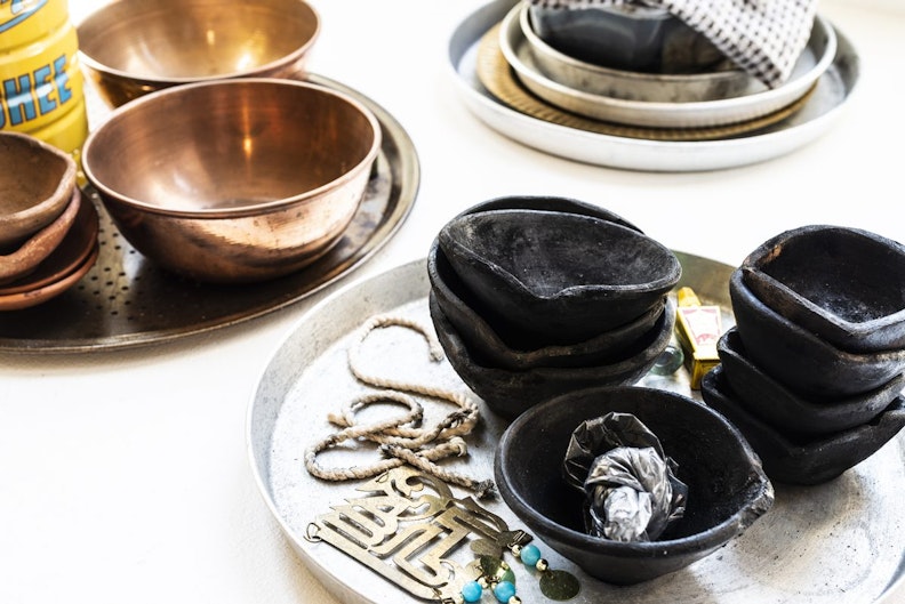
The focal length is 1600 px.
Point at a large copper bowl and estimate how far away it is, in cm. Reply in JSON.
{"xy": [233, 175], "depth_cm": 100.3}
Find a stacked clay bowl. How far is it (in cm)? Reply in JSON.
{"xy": [549, 298], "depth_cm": 70.7}
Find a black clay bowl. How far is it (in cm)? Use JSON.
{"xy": [680, 437], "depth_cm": 70.8}
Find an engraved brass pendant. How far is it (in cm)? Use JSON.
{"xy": [417, 534], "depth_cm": 72.1}
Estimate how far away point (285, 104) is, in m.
0.994
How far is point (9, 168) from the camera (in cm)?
90.0
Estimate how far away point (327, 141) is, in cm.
98.7
